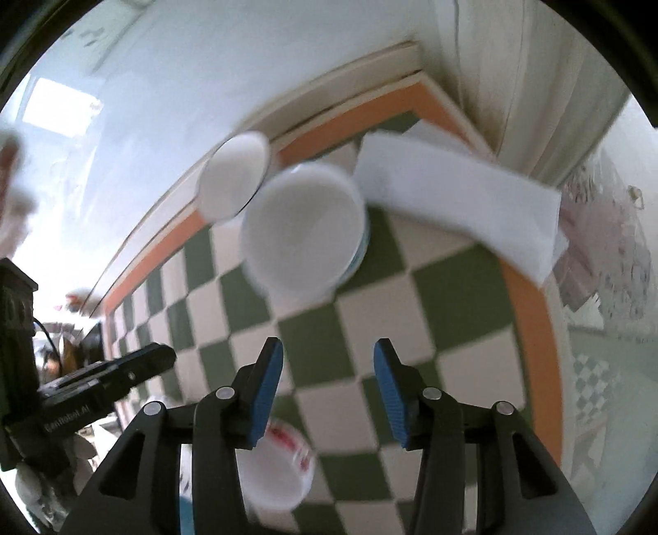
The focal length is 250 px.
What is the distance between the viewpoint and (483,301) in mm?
198

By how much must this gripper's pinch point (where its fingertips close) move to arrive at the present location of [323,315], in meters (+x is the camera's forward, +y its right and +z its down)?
(0.130, -0.006, 0.002)

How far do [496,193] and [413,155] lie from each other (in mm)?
85

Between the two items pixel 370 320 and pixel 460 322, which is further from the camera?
pixel 370 320

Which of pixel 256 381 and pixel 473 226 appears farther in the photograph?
pixel 473 226

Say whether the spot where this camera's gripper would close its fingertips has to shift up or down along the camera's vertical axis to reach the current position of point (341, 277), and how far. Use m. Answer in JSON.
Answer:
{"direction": "up", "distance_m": 0.037}

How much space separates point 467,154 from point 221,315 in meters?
0.345

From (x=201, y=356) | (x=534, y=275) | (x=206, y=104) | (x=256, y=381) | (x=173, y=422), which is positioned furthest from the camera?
(x=201, y=356)

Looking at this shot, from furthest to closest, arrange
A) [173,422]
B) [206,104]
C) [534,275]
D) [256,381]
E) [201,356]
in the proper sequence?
[201,356]
[206,104]
[534,275]
[256,381]
[173,422]

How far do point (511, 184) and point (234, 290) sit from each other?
333mm

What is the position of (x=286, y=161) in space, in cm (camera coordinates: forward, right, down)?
(30.1, -5.4, -14.9)

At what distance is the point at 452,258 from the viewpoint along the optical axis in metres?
0.214

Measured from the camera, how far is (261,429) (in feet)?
0.233

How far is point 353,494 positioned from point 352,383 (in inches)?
6.01

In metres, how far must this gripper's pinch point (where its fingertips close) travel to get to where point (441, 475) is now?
0.092

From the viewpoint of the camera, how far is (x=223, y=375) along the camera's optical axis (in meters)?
0.310

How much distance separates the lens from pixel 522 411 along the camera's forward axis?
16.6cm

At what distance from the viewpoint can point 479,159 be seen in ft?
0.616

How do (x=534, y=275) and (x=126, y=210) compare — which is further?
(x=126, y=210)

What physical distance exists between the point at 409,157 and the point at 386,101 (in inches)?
4.44

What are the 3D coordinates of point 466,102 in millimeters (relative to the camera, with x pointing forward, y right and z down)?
(232, 175, -222)

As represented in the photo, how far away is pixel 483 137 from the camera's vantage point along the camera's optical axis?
251 millimetres

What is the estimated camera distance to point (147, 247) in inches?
16.92

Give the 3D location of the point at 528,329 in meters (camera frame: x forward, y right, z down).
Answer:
(0.176, 0.183, 0.048)

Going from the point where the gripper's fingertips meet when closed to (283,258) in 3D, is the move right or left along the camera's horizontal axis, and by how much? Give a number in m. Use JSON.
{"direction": "left", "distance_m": 0.042}

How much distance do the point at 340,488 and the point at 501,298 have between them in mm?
276

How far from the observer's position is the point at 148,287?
415 millimetres
